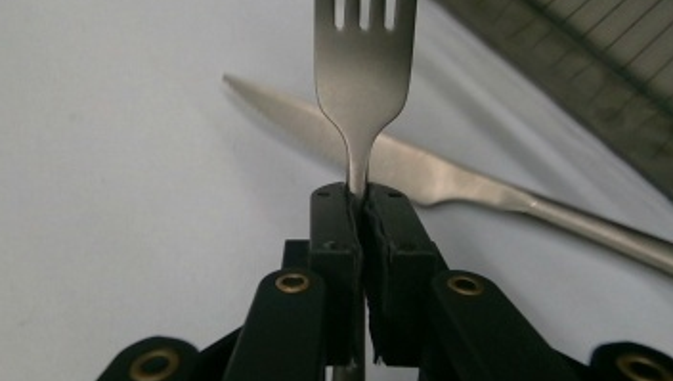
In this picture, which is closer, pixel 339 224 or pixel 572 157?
pixel 339 224

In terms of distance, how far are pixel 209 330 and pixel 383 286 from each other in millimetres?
96

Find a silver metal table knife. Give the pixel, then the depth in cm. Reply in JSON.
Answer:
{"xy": [444, 182], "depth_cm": 16.2}

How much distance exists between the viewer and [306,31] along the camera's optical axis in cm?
18.3

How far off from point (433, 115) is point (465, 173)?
0.03 meters

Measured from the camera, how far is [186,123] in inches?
6.73

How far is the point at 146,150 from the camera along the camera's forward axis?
0.550ft

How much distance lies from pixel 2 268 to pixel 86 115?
0.227 feet

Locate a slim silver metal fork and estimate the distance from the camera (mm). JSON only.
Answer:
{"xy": [366, 62], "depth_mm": 96}

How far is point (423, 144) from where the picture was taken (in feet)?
0.55

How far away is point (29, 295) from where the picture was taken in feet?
0.49

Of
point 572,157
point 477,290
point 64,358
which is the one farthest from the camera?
point 572,157

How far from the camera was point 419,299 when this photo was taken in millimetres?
75

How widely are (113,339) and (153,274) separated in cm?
2.6

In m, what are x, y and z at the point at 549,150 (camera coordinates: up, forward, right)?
(0.016, 0.167, 0.083)

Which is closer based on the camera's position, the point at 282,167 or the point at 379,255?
the point at 379,255

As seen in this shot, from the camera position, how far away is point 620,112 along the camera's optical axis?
150 mm

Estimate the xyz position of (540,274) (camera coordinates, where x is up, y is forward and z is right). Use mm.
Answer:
(-30, 152, 72)

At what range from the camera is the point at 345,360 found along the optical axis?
3.03 inches
